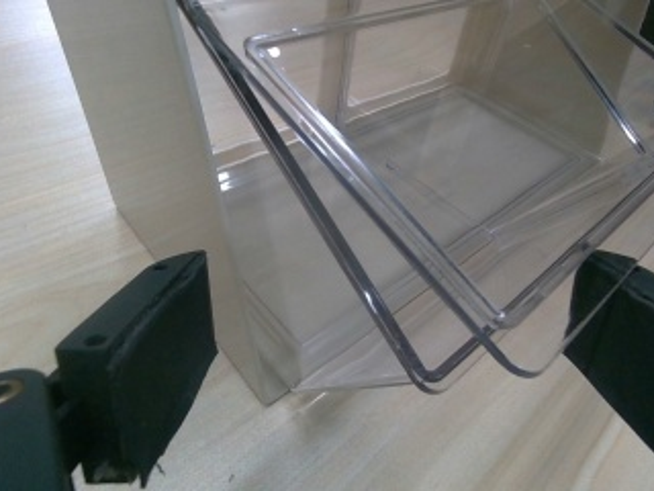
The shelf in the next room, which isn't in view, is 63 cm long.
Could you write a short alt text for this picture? A robot gripper's dark fingers beside a clear plastic container with a tilted front on a pale wood-grain surface.
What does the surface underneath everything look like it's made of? Light-coloured wood or wood-look laminate
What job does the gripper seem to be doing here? It seems to be opening or closing the tilted front of a clear container.
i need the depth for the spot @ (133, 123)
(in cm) 13.4
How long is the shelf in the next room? The shelf in the next room is 63 cm long.
